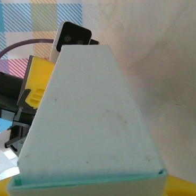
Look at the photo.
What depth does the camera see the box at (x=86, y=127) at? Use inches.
I'd estimate 3.0 inches.

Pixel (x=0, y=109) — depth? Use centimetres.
Somewhere near 31.6 centimetres.

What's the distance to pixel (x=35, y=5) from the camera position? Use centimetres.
It's about 66.7 centimetres away.

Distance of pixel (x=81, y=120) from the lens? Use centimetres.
I'd estimate 8.0 centimetres.

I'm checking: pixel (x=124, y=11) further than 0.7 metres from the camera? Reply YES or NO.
NO

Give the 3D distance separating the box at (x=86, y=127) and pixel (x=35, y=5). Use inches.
Around 27.5 inches.

